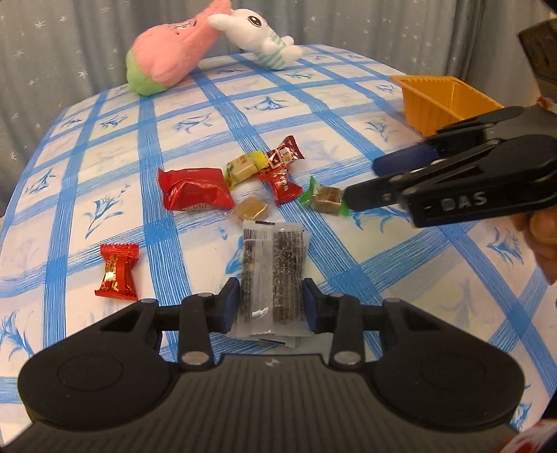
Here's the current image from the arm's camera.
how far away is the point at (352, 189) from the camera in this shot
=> 16.6 cm
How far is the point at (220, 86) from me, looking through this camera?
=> 40.0 cm
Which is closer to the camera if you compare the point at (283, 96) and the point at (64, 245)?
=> the point at (64, 245)
